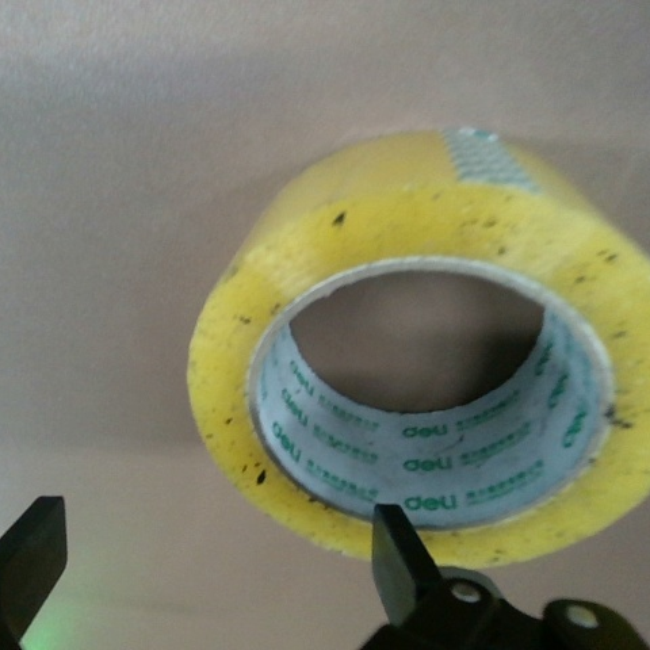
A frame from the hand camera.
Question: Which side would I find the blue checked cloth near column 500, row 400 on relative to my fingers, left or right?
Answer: No blue checked cloth in this image

Question: At which pixel can you see the tape, and how far away, in mm?
Answer: column 439, row 366, 168 millimeters

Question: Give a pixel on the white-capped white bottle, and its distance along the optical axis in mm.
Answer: Not found

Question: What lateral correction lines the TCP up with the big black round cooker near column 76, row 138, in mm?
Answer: No big black round cooker in view

